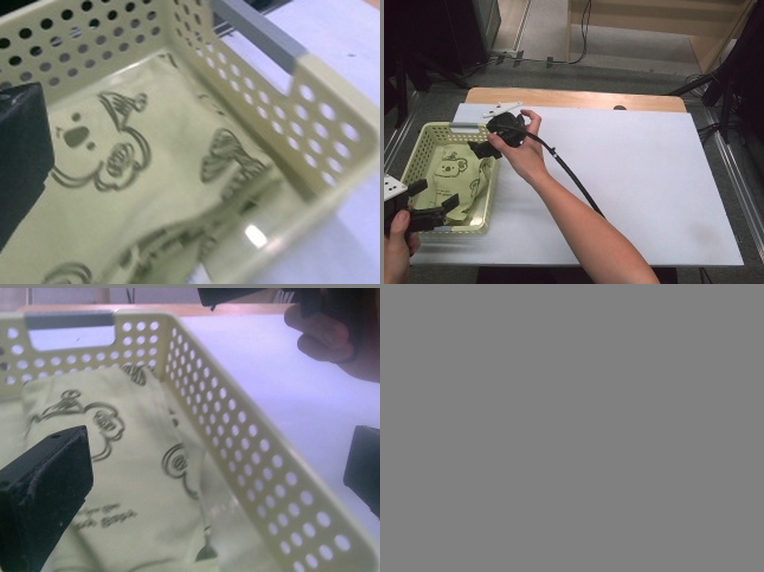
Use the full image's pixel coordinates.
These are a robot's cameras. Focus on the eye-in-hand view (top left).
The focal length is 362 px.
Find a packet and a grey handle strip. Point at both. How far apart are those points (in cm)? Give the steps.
Packet: pixel (160, 176), depth ~ 20.3 cm
Grey handle strip: pixel (259, 27), depth ~ 20.5 cm
Offset across the image ~ 10.2 cm
Depth offset = 20.5 - 20.3 = 0.2 cm
Straight-line distance = sqrt(offset across the image**2 + depth offset**2) = sqrt(10.2**2 + 0.2**2) = 10.2 cm
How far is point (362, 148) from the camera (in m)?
0.167
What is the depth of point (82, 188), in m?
0.209
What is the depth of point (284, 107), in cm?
21.4
